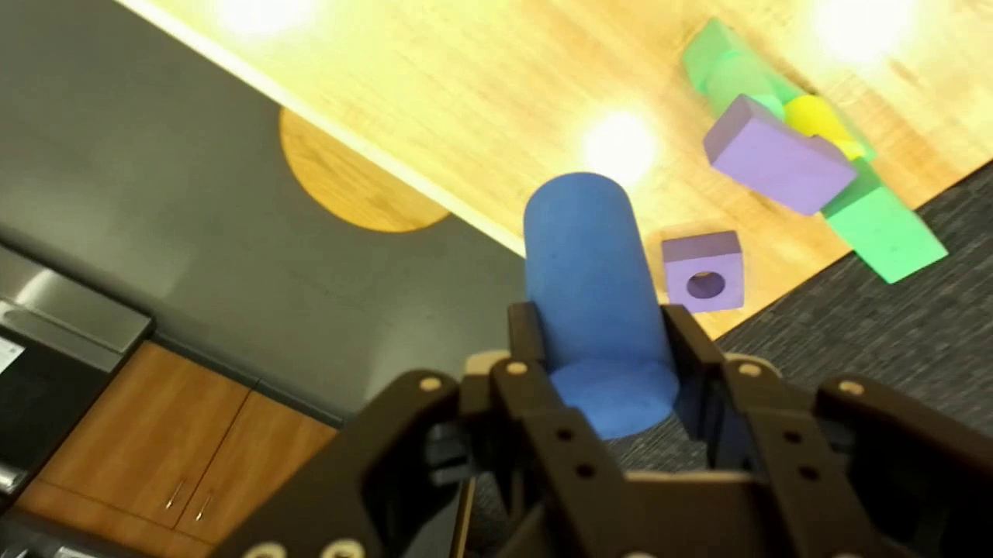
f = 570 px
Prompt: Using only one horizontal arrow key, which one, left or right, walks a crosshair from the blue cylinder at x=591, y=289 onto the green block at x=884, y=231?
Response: right

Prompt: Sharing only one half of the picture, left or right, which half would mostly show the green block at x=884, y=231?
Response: right

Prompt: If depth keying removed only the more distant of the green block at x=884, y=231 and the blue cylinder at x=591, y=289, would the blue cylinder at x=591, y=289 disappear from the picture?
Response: no

